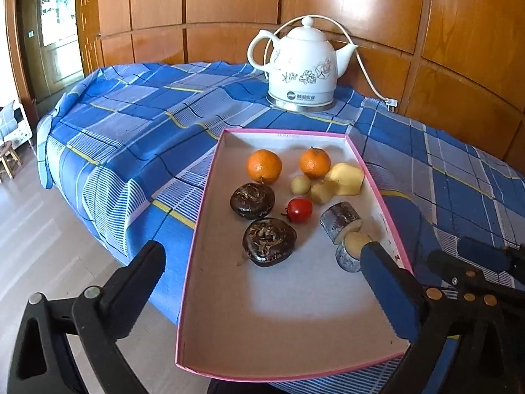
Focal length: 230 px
If you measured straight from the small red fruit at pixel (299, 209) to the small round tan fruit at pixel (301, 183) with a ruler, what would you get?
40 millimeters.
what depth is the small red fruit at pixel (299, 209) at
233 millimeters.
Would the small red fruit at pixel (299, 209) make it through a 60 millimeters-wide passage? Return a boolean.
True
What's the range from the camera to the small round tan fruit at pixel (301, 183)?
264 millimeters.
Not the pixel distance, the real one: how far is the pink-rimmed shallow cardboard tray at pixel (301, 317) from the white ceramic electric kettle at pixel (305, 66)?
413 millimeters.
